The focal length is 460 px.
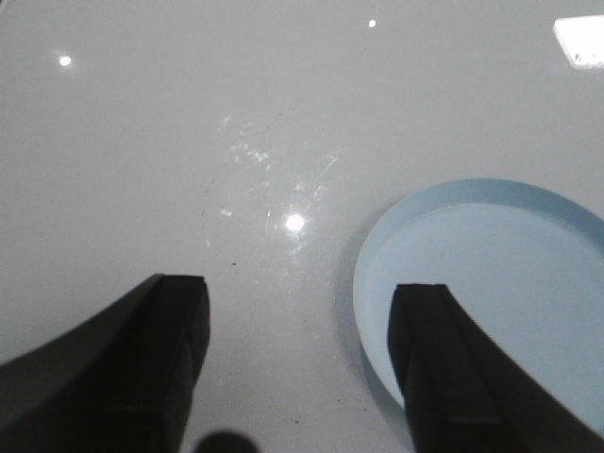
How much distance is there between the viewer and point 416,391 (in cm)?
8.9

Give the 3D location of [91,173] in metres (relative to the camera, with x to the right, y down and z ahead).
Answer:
(-0.176, -0.027, 0.388)

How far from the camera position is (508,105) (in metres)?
0.394

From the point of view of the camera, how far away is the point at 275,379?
0.287 metres

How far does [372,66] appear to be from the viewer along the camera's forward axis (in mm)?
433

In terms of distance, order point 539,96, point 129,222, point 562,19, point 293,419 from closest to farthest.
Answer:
1. point 293,419
2. point 129,222
3. point 539,96
4. point 562,19

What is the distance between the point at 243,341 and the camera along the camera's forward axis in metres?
0.301

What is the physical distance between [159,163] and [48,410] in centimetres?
34.0

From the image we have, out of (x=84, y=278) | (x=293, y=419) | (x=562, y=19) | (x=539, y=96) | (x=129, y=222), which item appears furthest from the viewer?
(x=562, y=19)

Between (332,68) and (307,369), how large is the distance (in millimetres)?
274

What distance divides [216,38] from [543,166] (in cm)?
32.7

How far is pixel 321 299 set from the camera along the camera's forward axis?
313 mm

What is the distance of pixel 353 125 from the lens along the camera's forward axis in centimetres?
39.5

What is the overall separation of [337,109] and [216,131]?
107 millimetres

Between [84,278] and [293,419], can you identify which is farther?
[84,278]

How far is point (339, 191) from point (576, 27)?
0.288 m

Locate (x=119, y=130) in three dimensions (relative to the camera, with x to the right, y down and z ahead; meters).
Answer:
(-0.162, -0.066, 0.412)

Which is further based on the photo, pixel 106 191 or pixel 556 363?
pixel 106 191

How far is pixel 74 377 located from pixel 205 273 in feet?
0.856

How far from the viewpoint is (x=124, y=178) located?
15.02 inches

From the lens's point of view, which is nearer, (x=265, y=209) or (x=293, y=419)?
(x=293, y=419)

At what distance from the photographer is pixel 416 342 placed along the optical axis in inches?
3.55

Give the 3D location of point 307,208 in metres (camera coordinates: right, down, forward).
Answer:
(0.003, 0.002, 0.353)
